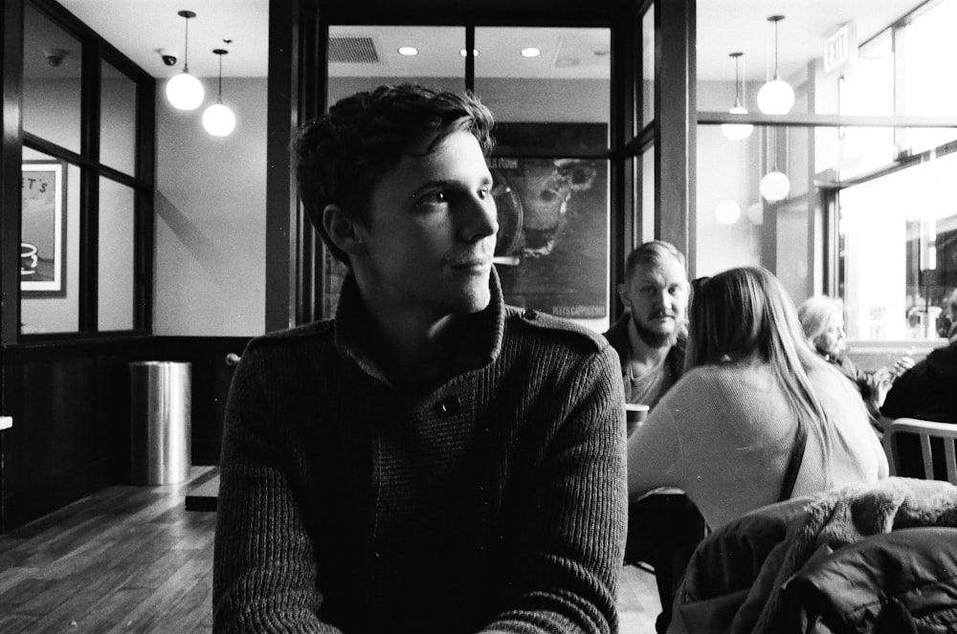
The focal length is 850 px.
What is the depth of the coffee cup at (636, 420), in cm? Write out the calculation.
Edge pixels: (629, 403), (629, 437)
Real span ~ 8.5 cm
Span in pixels = 437 - 403 = 34 px
Distance = focal length * real span / span in pixels = 850 * 8.5 / 34 = 212.5 cm
